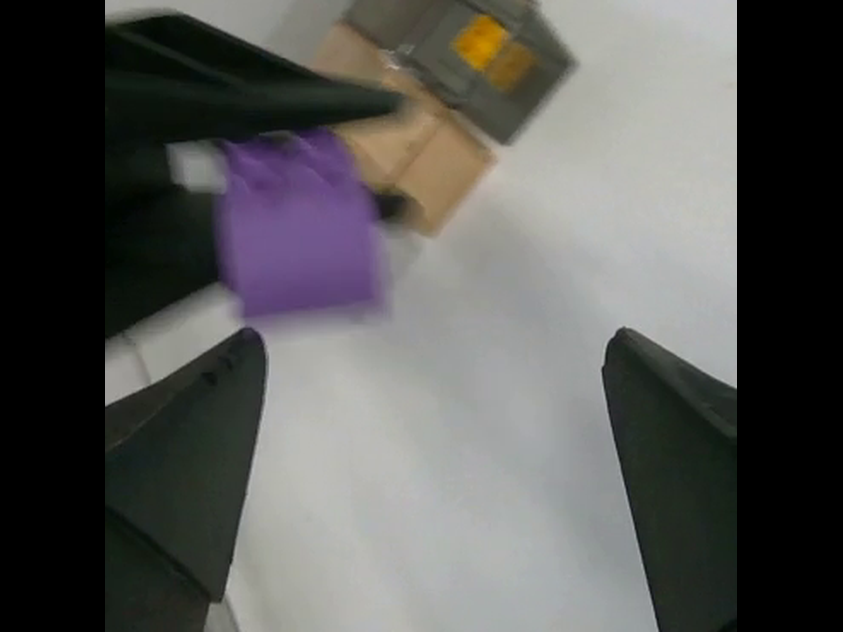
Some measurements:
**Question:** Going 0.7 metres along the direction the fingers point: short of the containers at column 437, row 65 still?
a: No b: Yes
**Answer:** a

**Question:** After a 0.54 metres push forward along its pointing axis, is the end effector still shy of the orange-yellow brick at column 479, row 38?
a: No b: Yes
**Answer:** a

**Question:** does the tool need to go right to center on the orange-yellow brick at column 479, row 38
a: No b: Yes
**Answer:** b

